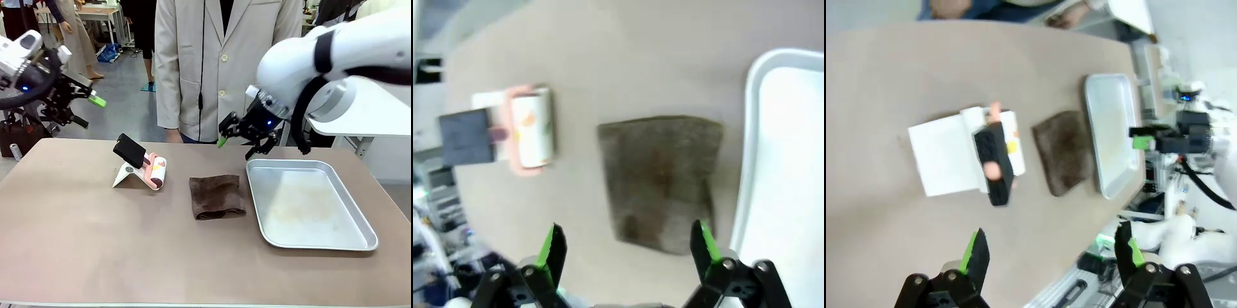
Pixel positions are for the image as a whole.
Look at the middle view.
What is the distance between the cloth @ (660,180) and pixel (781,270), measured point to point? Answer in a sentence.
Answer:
The 3D distance between the cloth @ (660,180) and pixel (781,270) comes to 0.211 m.
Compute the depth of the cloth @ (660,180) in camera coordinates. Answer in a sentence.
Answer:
The cloth @ (660,180) lies at roughly 0.281 m from the camera.
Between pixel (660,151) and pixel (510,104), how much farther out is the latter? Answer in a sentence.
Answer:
In this image, pixel (510,104) is behind pixel (660,151) by roughly 0.042 m.
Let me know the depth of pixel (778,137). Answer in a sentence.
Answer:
Along the camera's viewing axis, pixel (778,137) is 0.212 m out.
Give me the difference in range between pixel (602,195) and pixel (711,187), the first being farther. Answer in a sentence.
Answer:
The difference in camera distance, pixel (602,195) minus pixel (711,187), is 0.081 m.
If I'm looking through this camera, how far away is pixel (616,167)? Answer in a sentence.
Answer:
The z-distance from the camera to pixel (616,167) is 0.309 m.
